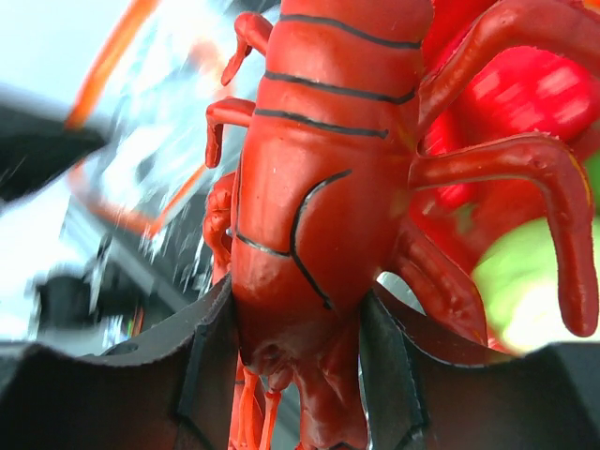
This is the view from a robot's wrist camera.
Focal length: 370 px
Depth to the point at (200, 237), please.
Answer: 20.6in, roughly.
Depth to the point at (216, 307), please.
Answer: 4.0in, roughly.
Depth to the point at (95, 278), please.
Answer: 21.0in, roughly.
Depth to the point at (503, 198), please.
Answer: 12.0in, roughly.
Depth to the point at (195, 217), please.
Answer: 20.9in, roughly.
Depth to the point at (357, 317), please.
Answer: 4.6in, roughly.
